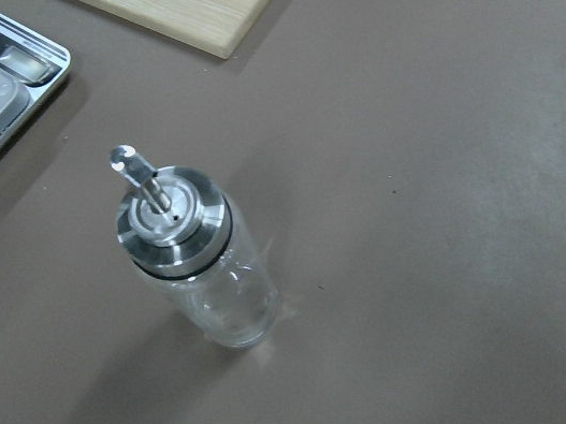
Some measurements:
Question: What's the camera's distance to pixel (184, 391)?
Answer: 35.3 centimetres

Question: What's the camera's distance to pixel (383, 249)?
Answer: 37.6 centimetres

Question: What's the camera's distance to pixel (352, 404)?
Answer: 33.8 centimetres

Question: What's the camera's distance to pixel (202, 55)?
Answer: 47.0 centimetres

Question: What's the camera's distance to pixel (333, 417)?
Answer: 33.6 centimetres

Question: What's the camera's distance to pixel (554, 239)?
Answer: 36.4 centimetres

